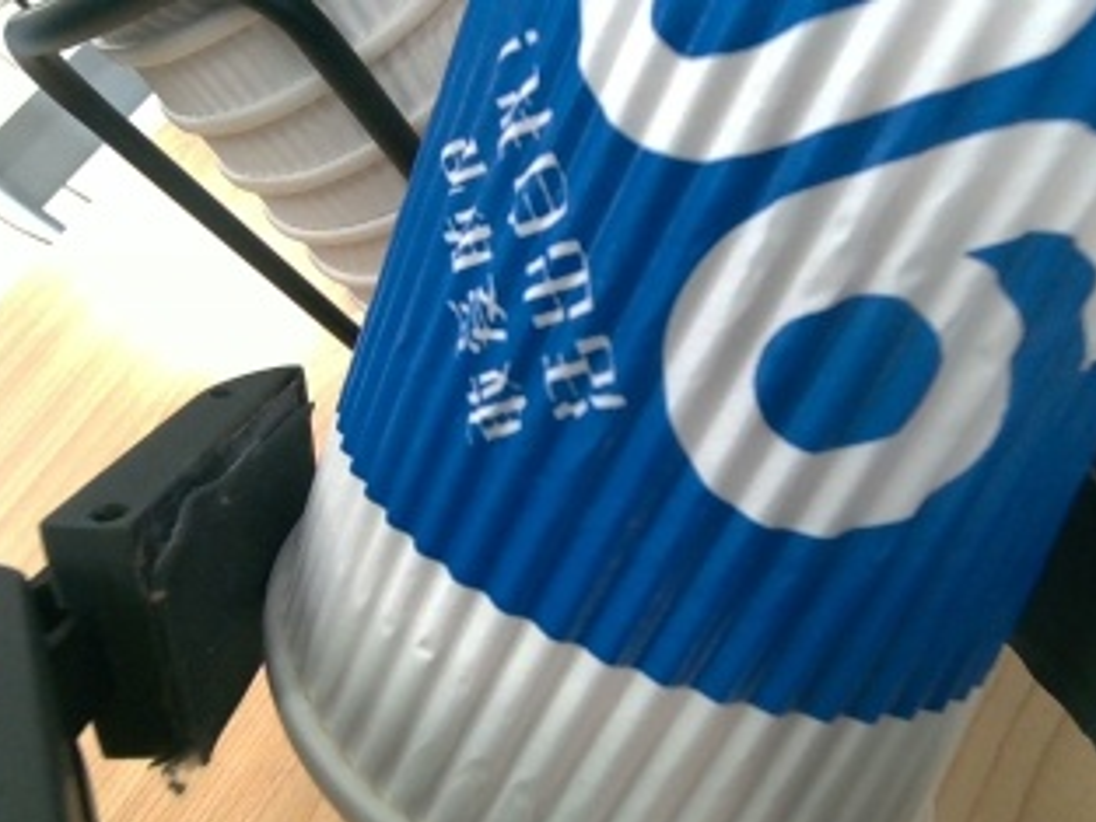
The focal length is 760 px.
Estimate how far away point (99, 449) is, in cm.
28.4
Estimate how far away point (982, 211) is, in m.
0.05
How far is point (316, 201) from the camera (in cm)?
14.6
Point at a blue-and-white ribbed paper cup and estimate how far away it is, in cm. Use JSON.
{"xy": [796, 229], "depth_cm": 4.8}
